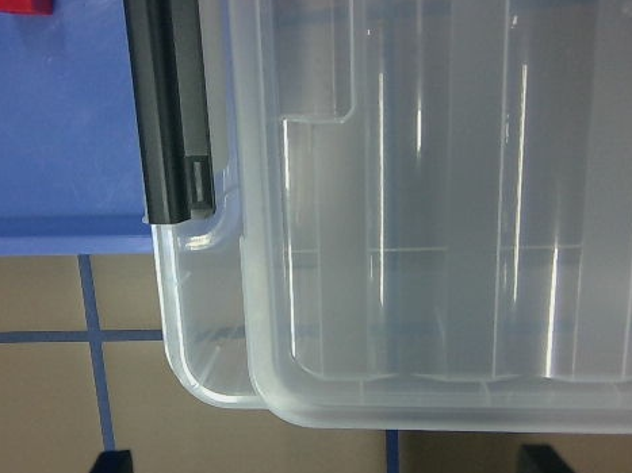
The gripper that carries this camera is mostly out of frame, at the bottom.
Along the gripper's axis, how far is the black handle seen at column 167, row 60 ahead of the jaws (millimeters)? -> approx. 116 mm
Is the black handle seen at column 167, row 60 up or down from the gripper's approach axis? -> up
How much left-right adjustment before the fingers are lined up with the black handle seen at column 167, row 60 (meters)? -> 0.057 m left
